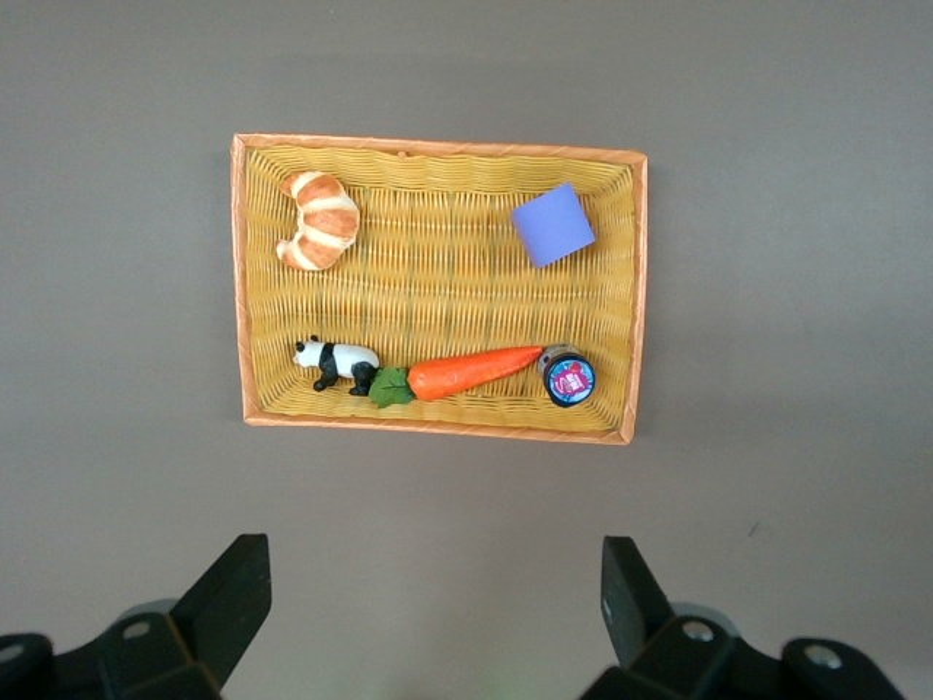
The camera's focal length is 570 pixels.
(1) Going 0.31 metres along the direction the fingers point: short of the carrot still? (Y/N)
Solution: Y
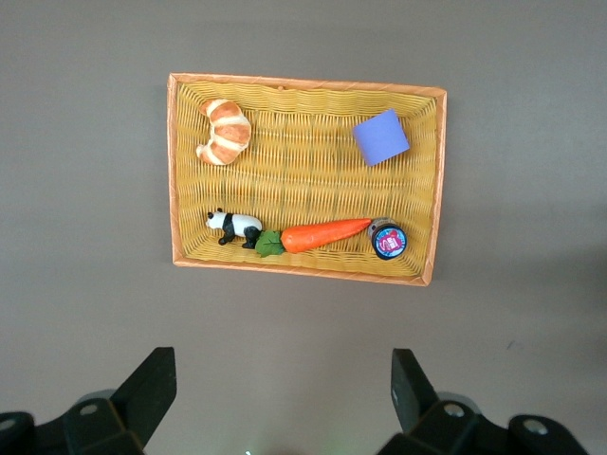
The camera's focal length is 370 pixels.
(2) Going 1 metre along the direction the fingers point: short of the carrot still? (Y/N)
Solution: N
